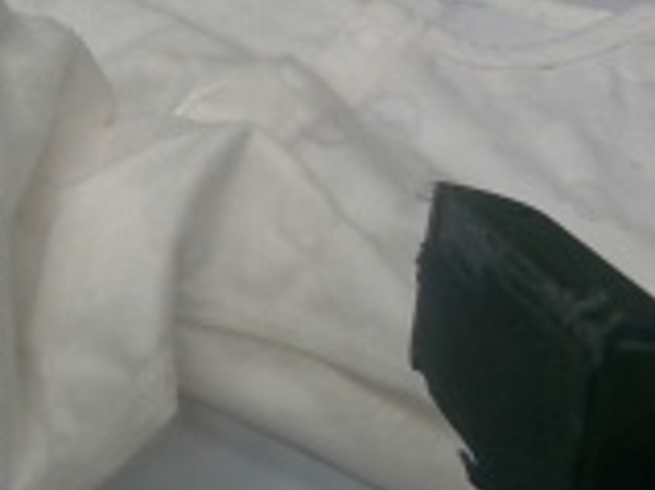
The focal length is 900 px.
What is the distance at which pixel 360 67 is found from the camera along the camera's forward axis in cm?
26.4

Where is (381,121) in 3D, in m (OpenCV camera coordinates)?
(0.013, -0.034, 0.252)

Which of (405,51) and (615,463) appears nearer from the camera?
(615,463)

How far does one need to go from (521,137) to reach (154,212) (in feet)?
0.40

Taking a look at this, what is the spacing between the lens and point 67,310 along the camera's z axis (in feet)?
0.54

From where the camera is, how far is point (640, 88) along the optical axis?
0.27 m

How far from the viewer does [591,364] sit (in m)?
0.08

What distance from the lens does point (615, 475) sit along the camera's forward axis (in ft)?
0.26

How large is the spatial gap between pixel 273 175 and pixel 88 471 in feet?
0.22

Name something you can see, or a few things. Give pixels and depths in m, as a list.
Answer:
- shirt [401,84]: 0.262 m

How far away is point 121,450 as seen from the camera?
16.4 cm

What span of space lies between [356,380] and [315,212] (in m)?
0.03

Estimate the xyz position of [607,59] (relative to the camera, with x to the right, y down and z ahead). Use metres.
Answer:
(0.077, -0.053, 0.277)

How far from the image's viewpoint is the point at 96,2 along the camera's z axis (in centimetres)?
26.0

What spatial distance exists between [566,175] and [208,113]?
0.10 meters

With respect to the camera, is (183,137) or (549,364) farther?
(183,137)

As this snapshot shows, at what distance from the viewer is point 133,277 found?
16.6 cm

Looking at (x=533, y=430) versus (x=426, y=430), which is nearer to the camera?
(x=533, y=430)
